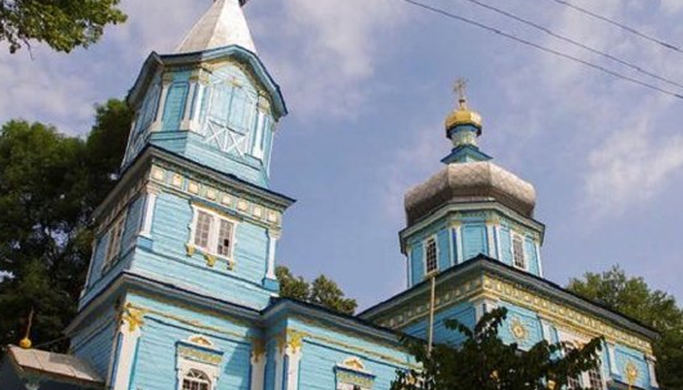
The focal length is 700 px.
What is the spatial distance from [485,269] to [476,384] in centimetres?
1361

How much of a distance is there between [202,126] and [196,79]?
1.53 metres

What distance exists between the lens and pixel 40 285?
2184 centimetres

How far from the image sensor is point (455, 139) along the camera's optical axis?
29656 mm

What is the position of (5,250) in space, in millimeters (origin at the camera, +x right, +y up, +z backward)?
(-11129, -1840, -23614)

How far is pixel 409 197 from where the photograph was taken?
26968 mm

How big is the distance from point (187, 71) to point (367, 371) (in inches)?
387

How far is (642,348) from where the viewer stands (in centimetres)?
2428

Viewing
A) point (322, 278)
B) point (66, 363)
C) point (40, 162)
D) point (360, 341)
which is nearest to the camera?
point (66, 363)

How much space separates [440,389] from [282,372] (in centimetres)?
927

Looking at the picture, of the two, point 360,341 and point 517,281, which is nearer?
point 360,341

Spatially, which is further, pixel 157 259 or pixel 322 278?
pixel 322 278

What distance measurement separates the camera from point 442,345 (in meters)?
8.11

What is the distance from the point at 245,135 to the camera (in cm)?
2026

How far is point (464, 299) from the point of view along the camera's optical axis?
21057mm

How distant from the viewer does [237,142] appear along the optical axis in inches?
787

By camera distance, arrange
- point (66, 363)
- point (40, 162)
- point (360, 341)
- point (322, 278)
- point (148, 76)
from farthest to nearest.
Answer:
point (322, 278), point (40, 162), point (148, 76), point (360, 341), point (66, 363)

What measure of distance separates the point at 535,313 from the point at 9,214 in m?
17.6

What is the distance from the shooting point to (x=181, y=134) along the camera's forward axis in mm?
19068

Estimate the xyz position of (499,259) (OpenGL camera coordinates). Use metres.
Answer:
(5.30, -2.16, -23.24)

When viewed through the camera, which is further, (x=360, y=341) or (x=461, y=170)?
(x=461, y=170)

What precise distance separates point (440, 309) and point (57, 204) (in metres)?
13.7

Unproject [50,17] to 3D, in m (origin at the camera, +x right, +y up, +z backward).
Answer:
(-4.22, 2.58, -10.32)
